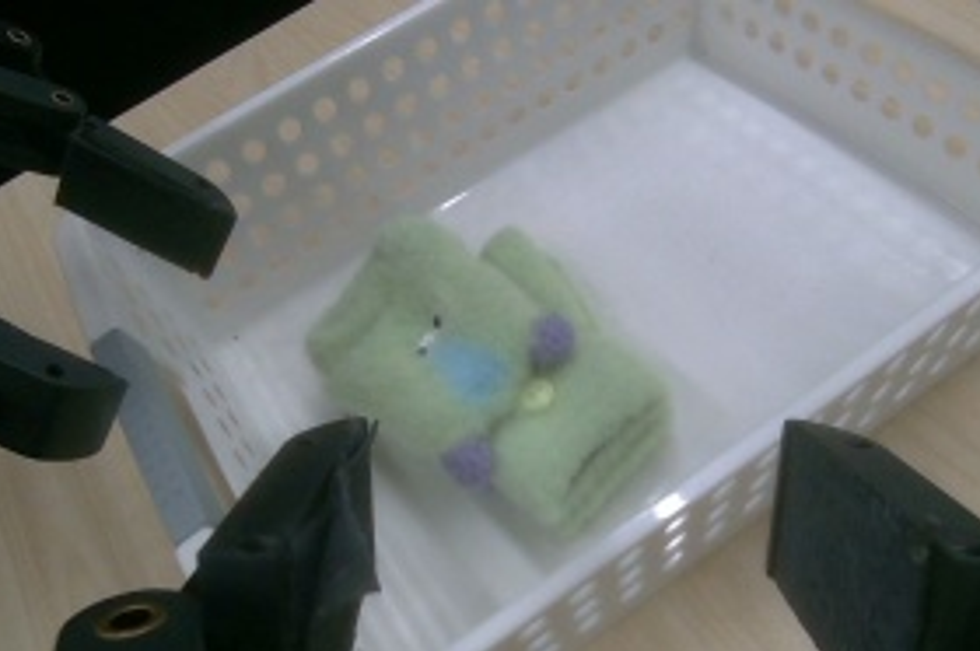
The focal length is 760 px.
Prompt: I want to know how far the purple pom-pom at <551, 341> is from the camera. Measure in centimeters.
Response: Somewhere near 23.2 cm.

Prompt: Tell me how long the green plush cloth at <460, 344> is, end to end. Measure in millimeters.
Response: Approximately 114 mm.

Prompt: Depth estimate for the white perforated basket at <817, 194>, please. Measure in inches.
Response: Its depth is about 11.8 in.

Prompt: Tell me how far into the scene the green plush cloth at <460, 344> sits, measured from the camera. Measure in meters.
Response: Looks like 0.235 m.

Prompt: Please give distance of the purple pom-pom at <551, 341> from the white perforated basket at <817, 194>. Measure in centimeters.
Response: Just about 14.5 cm.

